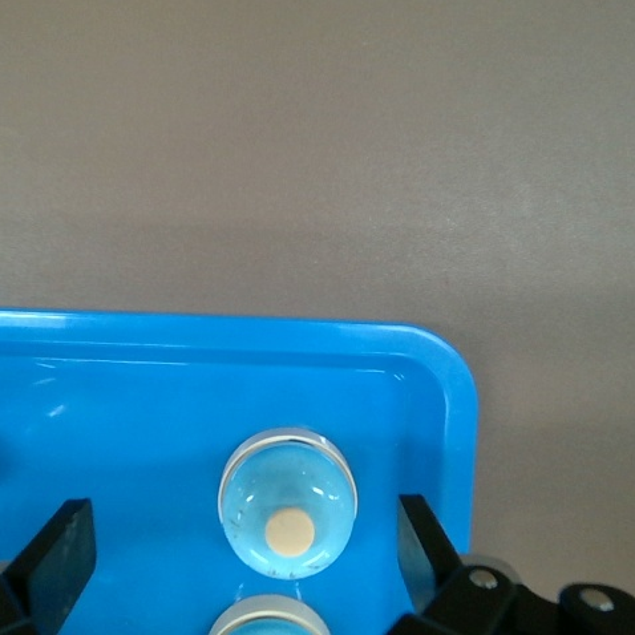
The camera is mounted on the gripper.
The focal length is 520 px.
gripper opening for the shiny domed bell at (288, 505):
6.1cm.
the shiny domed bell at (288, 505) observed depth:
20.9cm.
the tray at (145, 383) distance from viewpoint:
24.5cm.
distance the shiny domed bell at (288, 505) to the tray at (145, 383):
8.9cm.
